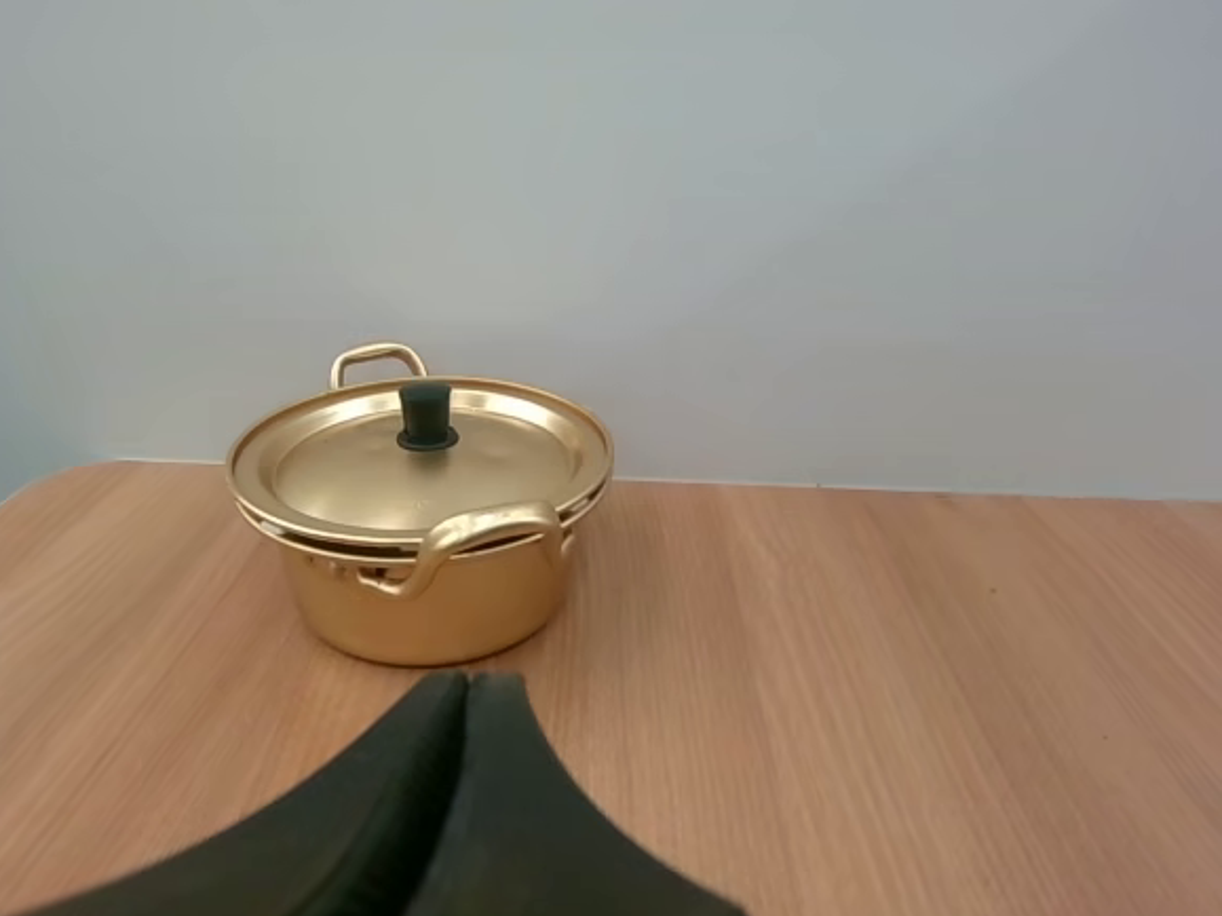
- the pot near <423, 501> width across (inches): 6.2
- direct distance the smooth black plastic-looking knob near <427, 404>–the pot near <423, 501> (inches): 2.1
